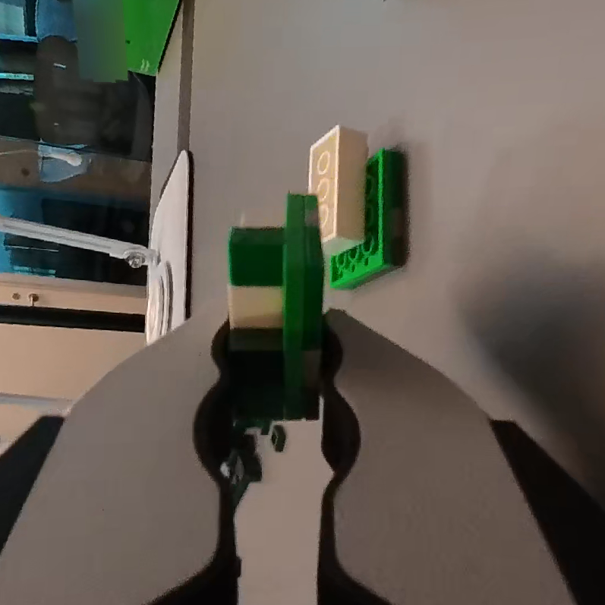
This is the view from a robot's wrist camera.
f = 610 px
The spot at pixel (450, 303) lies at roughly 14.6 cm from the camera.
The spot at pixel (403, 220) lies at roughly 17.0 cm from the camera.
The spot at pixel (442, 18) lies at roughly 16.3 cm from the camera.
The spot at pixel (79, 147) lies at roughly 353.8 cm from the camera.
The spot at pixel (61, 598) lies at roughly 6.4 cm from the camera.
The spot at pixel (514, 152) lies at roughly 13.2 cm from the camera.
